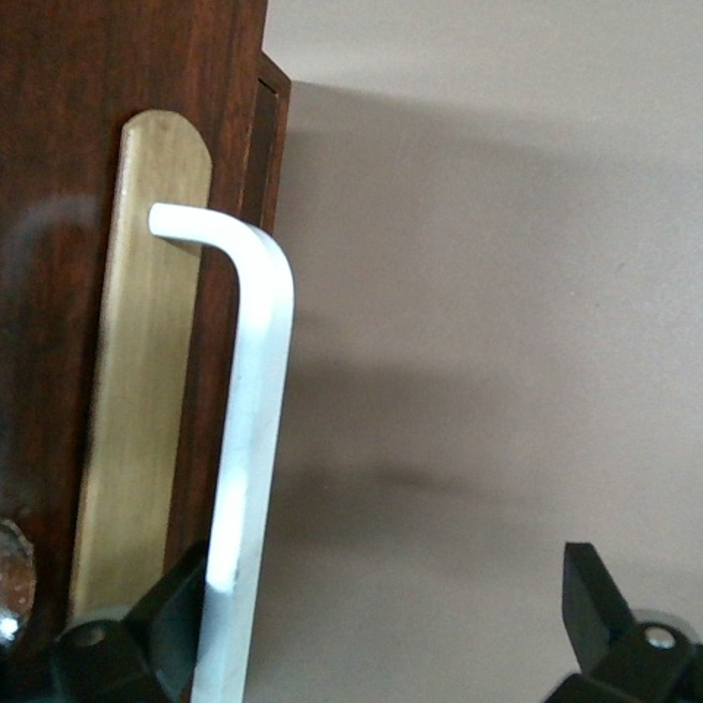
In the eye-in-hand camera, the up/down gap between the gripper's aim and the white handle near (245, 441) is 4.7 cm up.
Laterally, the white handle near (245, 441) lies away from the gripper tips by 3.1 cm left.
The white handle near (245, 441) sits 12.6 cm from the camera.
